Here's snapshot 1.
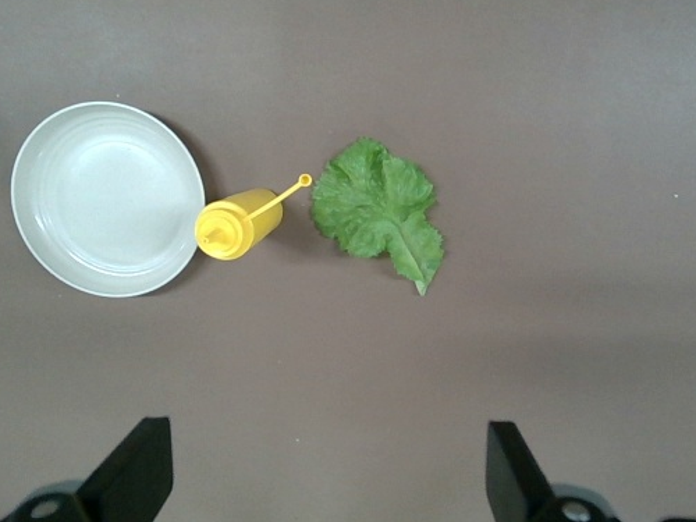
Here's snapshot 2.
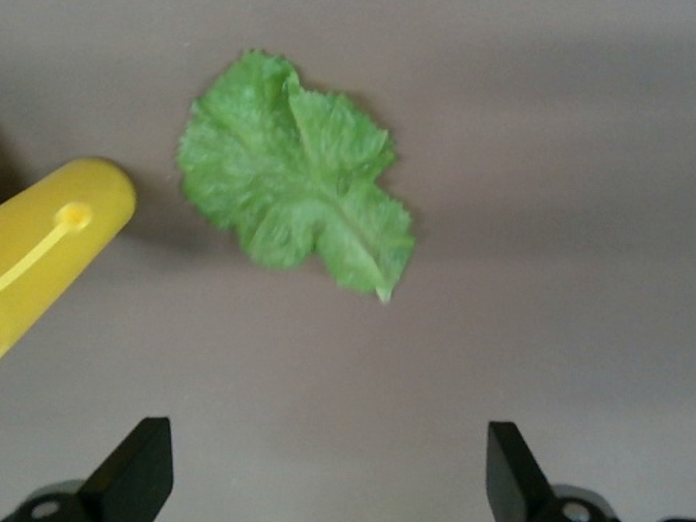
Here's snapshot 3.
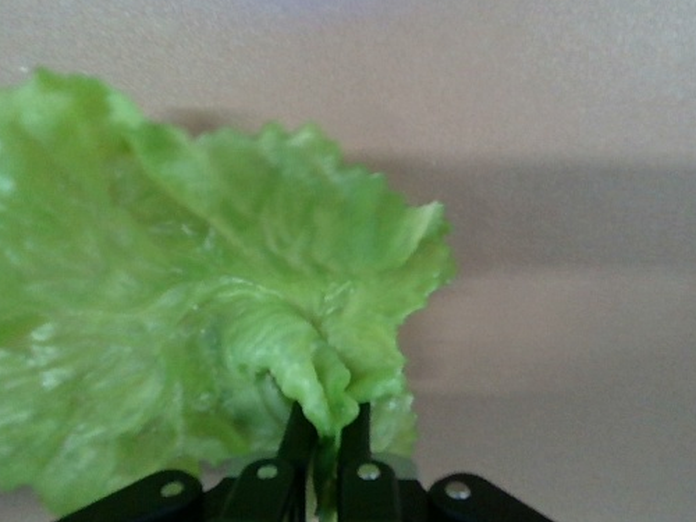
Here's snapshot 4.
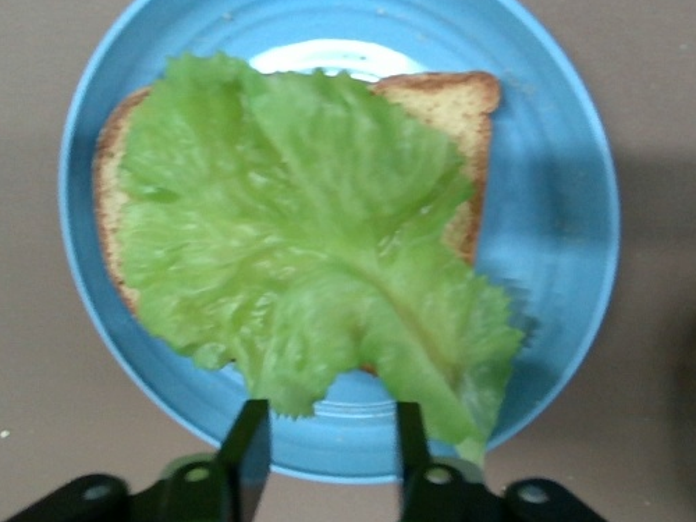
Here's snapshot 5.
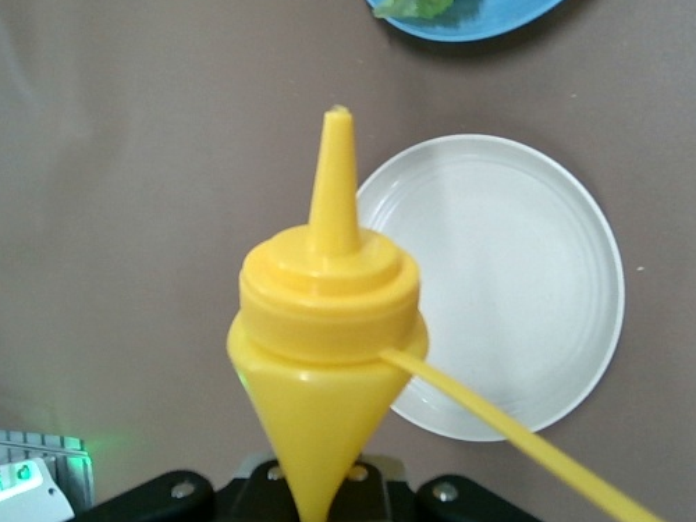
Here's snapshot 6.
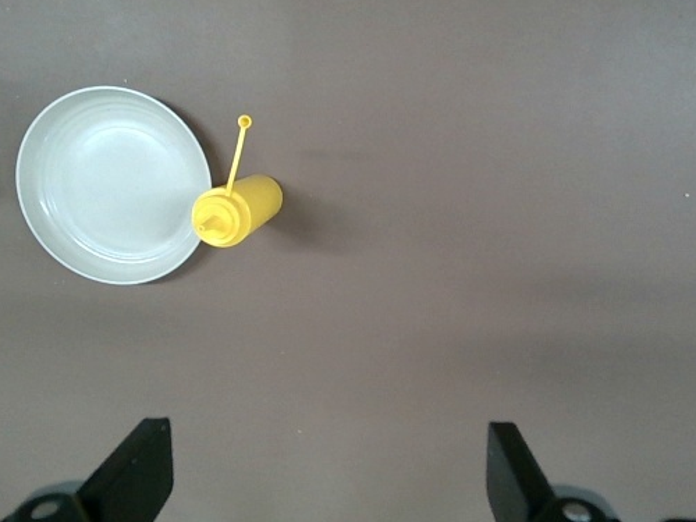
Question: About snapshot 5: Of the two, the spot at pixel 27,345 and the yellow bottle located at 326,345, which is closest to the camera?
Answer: The yellow bottle located at 326,345.

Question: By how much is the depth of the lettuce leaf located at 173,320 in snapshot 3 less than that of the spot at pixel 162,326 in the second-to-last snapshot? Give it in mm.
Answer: 395 millimeters.

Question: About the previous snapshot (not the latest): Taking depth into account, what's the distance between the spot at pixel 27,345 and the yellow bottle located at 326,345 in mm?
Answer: Around 690 millimeters.

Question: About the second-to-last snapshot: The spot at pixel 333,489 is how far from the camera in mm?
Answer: Around 110 millimeters.

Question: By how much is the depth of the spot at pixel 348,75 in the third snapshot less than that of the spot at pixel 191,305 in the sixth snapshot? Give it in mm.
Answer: 456 millimeters.

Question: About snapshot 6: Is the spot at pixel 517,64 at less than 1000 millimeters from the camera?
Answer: Yes.

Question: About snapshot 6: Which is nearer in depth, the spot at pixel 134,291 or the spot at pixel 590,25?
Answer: The spot at pixel 590,25.

